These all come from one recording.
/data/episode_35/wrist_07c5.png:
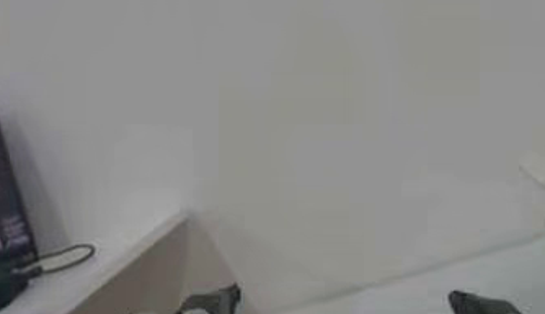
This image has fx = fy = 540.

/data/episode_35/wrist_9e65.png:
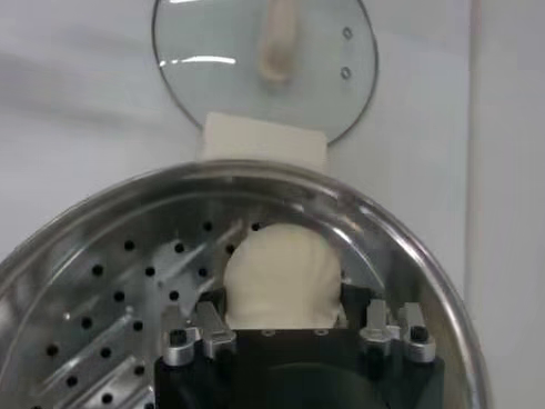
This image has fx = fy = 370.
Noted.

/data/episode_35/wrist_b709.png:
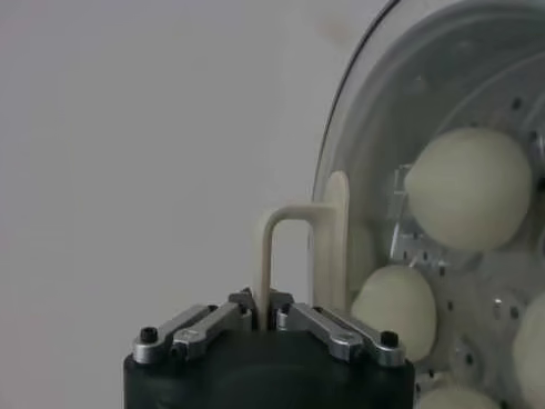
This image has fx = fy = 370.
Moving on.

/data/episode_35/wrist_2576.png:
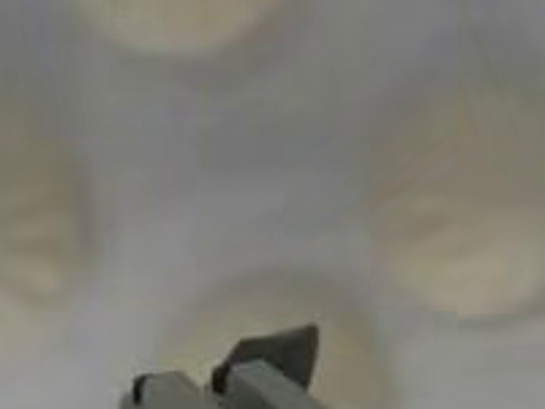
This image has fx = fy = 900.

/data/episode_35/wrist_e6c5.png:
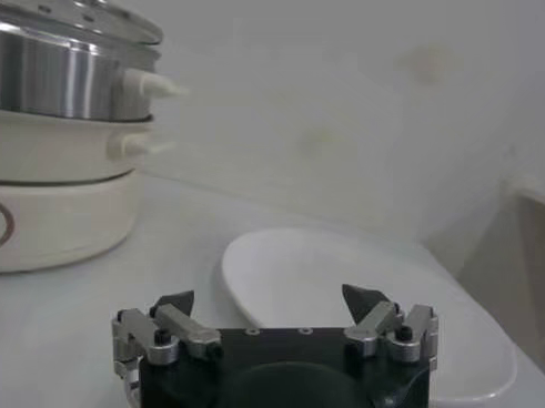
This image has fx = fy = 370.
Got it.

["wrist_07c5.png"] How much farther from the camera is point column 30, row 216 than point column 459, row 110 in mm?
215 mm.

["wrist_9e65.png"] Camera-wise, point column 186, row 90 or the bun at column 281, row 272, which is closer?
The bun at column 281, row 272.

